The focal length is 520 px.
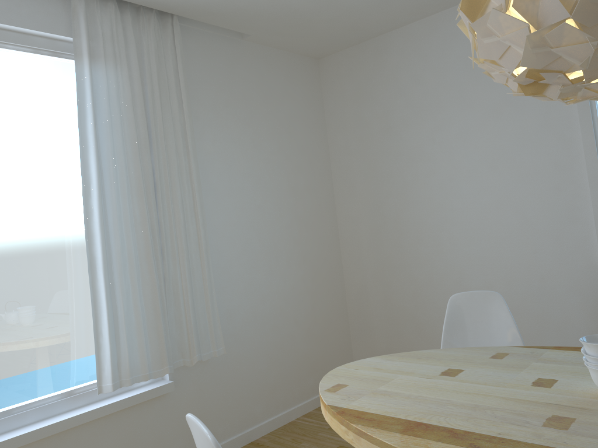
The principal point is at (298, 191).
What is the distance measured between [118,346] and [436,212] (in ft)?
7.34

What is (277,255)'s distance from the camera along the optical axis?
3.68m

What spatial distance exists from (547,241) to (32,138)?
2983 mm

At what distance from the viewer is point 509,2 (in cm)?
134

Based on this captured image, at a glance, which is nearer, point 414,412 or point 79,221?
point 414,412

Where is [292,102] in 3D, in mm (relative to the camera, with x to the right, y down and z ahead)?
(-48, -689, 4023)

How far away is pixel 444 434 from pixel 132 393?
191 cm

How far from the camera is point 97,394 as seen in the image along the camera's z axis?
2560 millimetres

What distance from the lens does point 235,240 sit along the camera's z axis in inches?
135

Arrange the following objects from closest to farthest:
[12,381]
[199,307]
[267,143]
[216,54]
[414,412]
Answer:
1. [414,412]
2. [12,381]
3. [199,307]
4. [216,54]
5. [267,143]

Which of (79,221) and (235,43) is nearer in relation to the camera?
(79,221)

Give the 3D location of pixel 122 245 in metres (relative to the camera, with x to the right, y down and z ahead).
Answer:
(-0.93, 0.29, 2.72)

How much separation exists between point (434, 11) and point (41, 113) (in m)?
2.59

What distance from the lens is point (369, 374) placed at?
2.00m

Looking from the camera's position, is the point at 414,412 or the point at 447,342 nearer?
the point at 414,412

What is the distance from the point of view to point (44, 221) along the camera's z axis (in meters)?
2.63

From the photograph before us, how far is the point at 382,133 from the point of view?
155 inches

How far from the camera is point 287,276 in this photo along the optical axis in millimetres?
3730

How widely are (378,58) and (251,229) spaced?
5.36 ft

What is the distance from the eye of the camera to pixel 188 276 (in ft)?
9.81

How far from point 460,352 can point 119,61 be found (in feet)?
7.53

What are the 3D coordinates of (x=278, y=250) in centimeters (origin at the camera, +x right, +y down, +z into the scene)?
(-14, 42, 370)

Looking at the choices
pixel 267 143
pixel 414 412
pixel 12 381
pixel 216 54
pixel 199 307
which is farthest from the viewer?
pixel 267 143
